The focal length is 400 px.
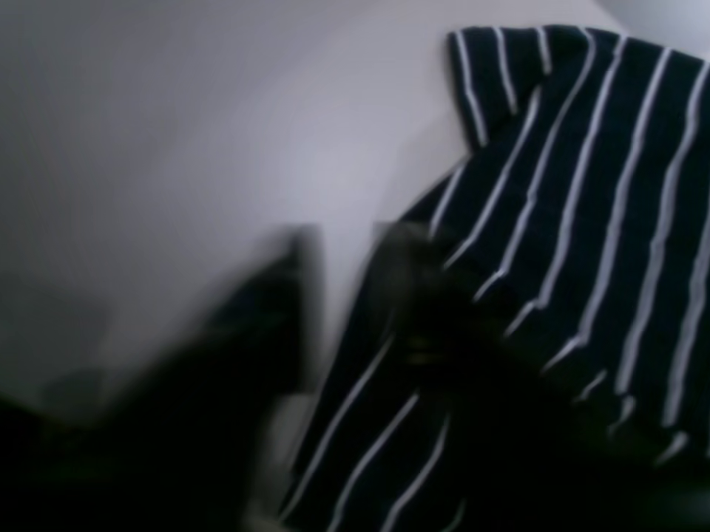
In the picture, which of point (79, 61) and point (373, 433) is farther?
point (79, 61)

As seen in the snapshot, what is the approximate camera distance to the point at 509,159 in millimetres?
211

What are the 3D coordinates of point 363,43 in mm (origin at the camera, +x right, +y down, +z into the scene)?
(5, -141, 257)

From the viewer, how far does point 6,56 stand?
10.99 inches

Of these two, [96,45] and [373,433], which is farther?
[96,45]

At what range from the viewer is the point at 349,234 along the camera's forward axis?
9.16 inches

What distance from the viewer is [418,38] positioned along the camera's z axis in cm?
25.4

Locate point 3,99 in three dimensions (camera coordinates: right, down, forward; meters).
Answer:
(-0.240, -0.114, 0.272)

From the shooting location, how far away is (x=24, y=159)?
26.1 cm

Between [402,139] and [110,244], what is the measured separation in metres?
0.188

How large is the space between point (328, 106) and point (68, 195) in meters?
0.174

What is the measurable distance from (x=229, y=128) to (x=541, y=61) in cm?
18.8

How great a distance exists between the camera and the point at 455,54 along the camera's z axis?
9.72 inches

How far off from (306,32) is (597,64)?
0.570 ft

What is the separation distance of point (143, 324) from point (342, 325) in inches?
4.64

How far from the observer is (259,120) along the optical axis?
0.252 metres

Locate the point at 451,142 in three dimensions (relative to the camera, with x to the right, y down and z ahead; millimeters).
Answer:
(56, -71, 232)

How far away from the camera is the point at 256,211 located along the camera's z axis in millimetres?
240

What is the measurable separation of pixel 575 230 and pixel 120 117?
0.282 metres

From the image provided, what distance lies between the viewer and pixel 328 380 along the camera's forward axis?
0.199 m
